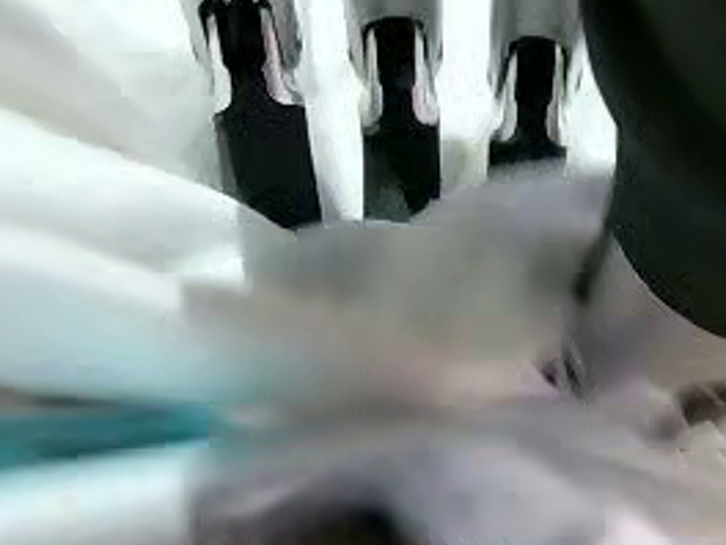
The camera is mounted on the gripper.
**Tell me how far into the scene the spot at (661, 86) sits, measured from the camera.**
8.2 cm

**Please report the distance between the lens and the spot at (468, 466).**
10.8 cm

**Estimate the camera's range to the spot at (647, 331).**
11.4 cm

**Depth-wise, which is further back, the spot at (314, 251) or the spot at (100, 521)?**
the spot at (314, 251)

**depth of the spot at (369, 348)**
11.8 cm

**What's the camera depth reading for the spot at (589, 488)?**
11.4 cm

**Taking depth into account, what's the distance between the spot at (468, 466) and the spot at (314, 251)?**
3.7 cm

